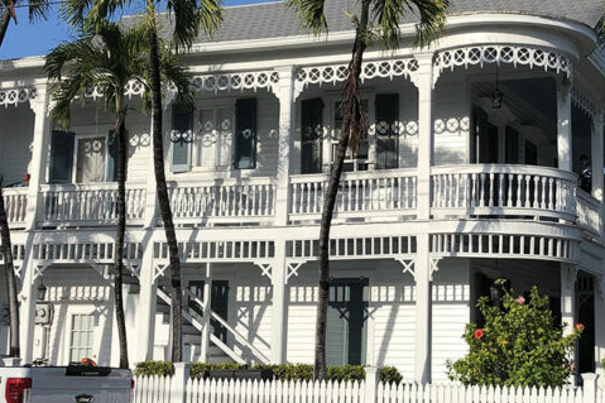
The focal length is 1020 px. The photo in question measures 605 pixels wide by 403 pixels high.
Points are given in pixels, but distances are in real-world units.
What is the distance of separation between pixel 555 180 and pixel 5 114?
1298 centimetres

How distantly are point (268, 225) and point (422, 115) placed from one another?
362 centimetres

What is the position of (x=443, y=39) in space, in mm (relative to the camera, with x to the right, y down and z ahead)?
(2494, -2851, 17808)

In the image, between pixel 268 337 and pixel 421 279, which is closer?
pixel 421 279

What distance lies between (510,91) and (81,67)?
8.51m

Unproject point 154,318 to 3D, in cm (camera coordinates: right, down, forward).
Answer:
(-290, 231, 2029)

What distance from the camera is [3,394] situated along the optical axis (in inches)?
407

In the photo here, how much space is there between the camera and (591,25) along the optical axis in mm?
20527

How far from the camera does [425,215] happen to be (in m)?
17.5

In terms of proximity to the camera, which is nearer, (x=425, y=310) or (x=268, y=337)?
(x=425, y=310)

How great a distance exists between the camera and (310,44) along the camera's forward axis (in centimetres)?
1869

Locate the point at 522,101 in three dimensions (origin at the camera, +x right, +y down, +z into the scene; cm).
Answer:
(467, -212, 2139)

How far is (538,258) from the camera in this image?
1718 cm

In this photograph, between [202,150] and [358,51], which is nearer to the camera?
[358,51]

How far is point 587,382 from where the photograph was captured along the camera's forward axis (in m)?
12.0

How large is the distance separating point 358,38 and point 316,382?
5.44 meters

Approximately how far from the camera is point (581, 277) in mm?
23579

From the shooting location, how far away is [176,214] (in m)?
20.0

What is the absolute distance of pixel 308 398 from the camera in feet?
44.8

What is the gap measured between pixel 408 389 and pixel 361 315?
658 cm

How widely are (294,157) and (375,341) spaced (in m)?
3.94
